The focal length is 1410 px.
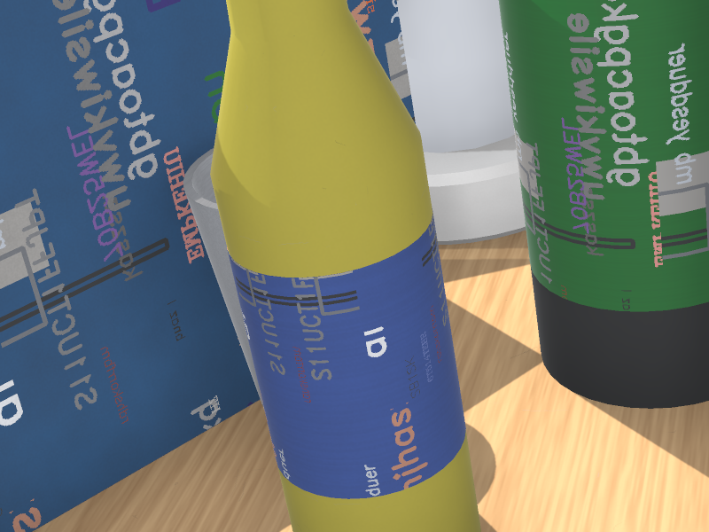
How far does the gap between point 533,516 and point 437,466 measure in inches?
2.18

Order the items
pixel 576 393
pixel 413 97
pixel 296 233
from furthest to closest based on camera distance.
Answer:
1. pixel 413 97
2. pixel 576 393
3. pixel 296 233

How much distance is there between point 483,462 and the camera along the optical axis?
48.8 cm

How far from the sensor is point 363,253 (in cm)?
37.9

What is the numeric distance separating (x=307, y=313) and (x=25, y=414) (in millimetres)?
140

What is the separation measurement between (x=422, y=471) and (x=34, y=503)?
6.02 inches

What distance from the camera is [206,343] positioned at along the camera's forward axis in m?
0.52

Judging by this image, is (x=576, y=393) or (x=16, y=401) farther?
(x=576, y=393)

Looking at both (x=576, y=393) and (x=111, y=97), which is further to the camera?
(x=576, y=393)

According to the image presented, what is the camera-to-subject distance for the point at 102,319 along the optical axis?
489 mm

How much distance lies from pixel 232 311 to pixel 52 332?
2.40 inches

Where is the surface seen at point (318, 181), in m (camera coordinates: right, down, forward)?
(-0.009, -0.022, 0.369)

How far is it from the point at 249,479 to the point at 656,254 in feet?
0.53

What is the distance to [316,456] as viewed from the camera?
16.22 inches

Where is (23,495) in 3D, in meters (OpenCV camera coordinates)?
(-0.114, 0.079, 0.488)

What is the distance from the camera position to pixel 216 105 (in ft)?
1.62

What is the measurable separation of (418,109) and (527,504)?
22.5 centimetres

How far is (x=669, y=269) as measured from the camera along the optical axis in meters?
0.47

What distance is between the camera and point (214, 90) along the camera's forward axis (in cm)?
49.3

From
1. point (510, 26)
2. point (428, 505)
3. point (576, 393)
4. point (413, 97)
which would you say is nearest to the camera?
point (428, 505)

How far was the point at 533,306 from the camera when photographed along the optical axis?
57.5 cm

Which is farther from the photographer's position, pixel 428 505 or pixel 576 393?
pixel 576 393

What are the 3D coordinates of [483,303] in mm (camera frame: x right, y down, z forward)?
(53, 16, 583)
